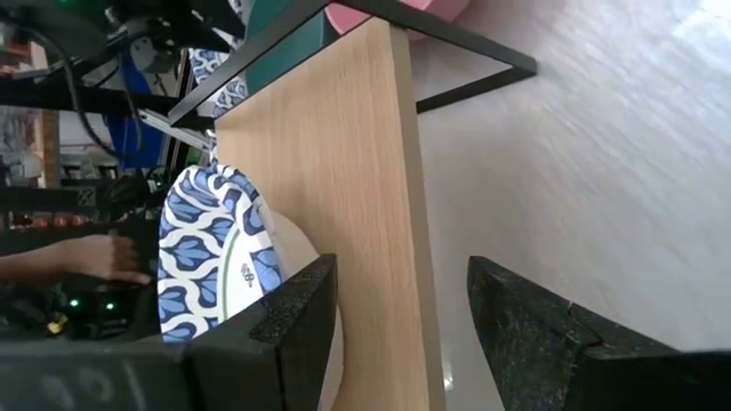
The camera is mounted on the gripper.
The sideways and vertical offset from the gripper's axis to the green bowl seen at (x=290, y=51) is 9.7 centimeters to the left and 7.5 centimeters up.
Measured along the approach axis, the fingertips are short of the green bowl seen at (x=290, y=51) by 34.4 centimeters.
